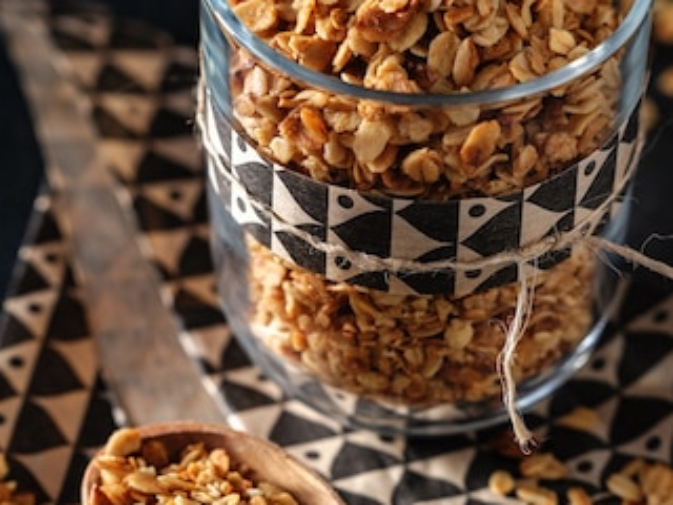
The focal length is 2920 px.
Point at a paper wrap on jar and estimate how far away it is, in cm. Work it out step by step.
Location: (413, 221)
Edges: (223, 205), (606, 221)
Size in pixels = √((606 - 223)² + (221 - 205)²) = 383 px
Physical size ≈ 7.4 cm
Depth = focal length · physical size / size in pixels = 2920 · 7.4 / 383 = 56.4 cm
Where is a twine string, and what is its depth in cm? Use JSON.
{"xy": [484, 266], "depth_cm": 56.3}
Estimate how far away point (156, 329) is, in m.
0.638
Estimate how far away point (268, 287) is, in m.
0.592
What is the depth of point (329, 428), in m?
0.619
